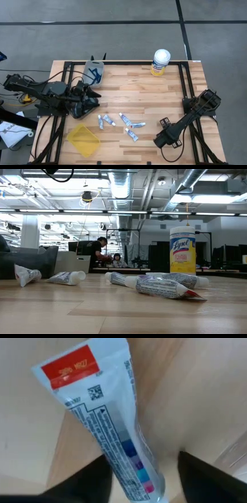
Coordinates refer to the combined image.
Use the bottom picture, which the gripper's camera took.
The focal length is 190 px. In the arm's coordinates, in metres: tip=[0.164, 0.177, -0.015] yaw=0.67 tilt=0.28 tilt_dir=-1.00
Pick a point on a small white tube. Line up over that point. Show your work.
Small white tube: at (111, 431)
Spot straight below the gripper: (146, 458)
Offset right in the image ≈ -0.017 m
Offset up in the image ≈ 0.036 m
Image right, in the arm's axes = (cos(yaw), sin(yaw)) = (cos(0.67), sin(0.67)) = (0.784, 0.621)
Image up, in the arm's axes = (-sin(yaw), cos(yaw)) = (-0.621, 0.784)
Move = offset right × image right + offset up × image up = -0.017 × (0.784, 0.621) + 0.036 × (-0.621, 0.784) = (-0.036, 0.018) m
Target = tip + move = (0.164, 0.177) + (-0.036, 0.018) = (0.128, 0.195) m
Length of the move = √((-0.036)² + 0.018²) = 0.040 m
Lined up already (within 0.02 m)? 0.040 ≥ 0.02, so no
